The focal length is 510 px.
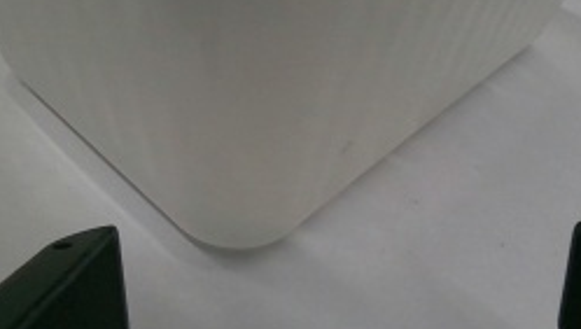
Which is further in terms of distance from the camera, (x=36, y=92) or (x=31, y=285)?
(x=36, y=92)

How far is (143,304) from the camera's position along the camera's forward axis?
5.52 inches

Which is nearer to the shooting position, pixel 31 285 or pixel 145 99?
pixel 31 285

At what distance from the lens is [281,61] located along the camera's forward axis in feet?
0.318

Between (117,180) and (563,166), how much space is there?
17.6 cm

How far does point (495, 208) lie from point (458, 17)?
76mm

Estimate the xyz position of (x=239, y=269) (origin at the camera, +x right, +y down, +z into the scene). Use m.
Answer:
(-0.016, 0.032, 0.152)

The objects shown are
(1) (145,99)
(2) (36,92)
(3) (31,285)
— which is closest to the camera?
(3) (31,285)

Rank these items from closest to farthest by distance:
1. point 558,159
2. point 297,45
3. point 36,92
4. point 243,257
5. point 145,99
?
point 297,45 < point 145,99 < point 243,257 < point 36,92 < point 558,159

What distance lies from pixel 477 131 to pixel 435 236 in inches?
2.53

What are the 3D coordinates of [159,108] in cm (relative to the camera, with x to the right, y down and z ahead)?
(-2.9, -1.2, 11.6)

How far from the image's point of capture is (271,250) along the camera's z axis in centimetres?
15.9

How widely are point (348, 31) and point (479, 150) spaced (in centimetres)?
12.6

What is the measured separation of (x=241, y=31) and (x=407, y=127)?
10.5 cm

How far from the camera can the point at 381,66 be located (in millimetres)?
127

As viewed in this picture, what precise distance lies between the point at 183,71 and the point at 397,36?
0.053 meters

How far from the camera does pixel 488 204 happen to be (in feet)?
0.615

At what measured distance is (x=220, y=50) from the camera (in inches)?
3.70

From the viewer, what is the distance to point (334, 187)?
0.160 meters

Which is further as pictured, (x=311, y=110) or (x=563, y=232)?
(x=563, y=232)

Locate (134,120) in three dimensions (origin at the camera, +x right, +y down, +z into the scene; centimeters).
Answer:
(-3.9, -1.1, 12.9)

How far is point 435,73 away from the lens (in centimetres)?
16.6

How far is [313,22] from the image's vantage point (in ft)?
0.304
